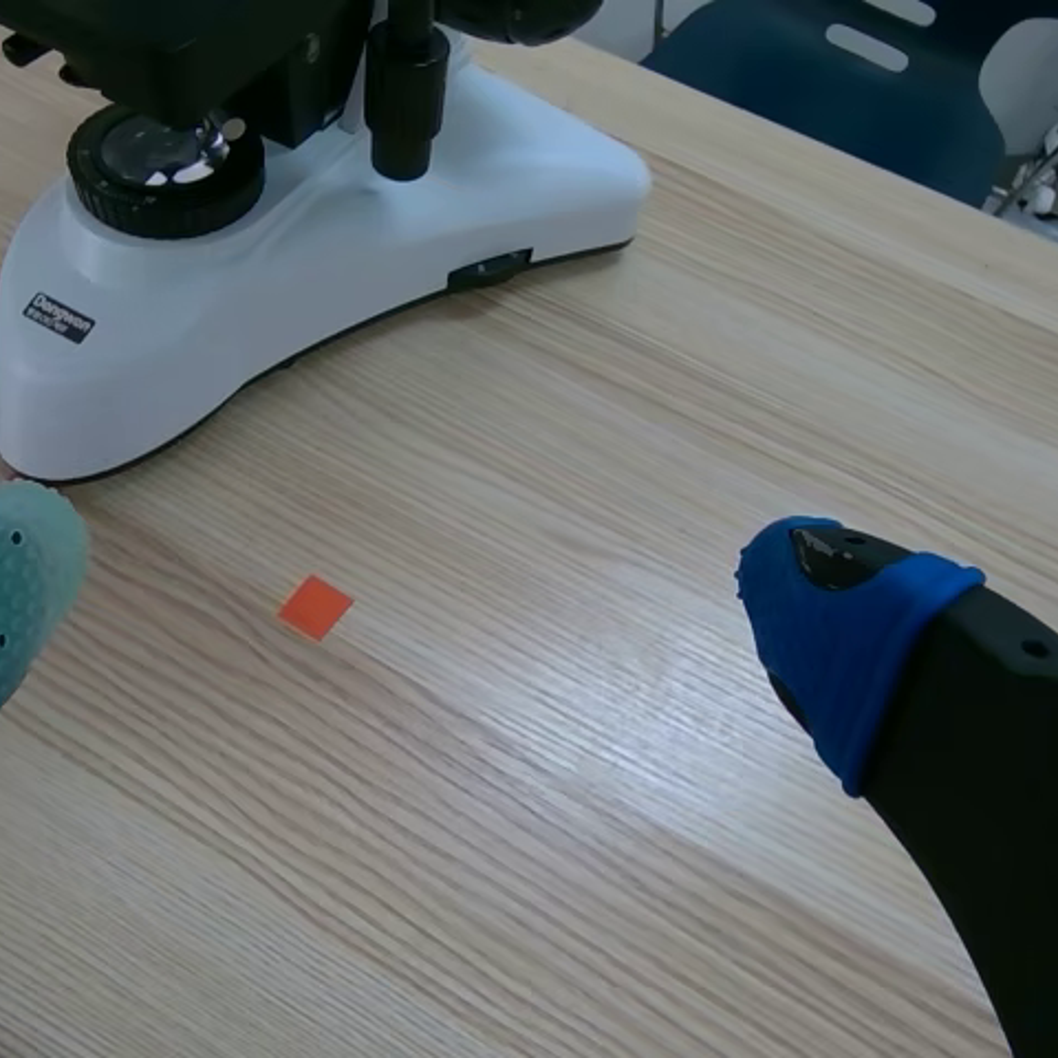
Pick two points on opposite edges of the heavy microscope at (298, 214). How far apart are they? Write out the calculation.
Actual size ≈ 26.1 cm
Edges: (12, 241), (648, 182)
Apparent size = sqrt((648 - 12)^2 + (241 - 182)^2) = 639 px
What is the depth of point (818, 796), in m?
0.29
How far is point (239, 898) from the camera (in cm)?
25.6
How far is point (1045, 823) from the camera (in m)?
0.07
